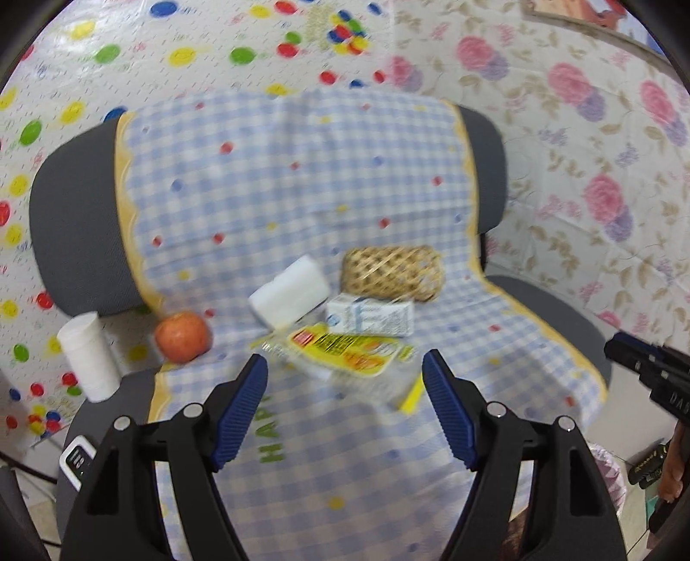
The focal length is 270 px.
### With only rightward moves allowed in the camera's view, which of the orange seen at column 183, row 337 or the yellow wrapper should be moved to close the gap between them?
the orange

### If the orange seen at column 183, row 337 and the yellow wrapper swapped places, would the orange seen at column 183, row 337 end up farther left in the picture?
no

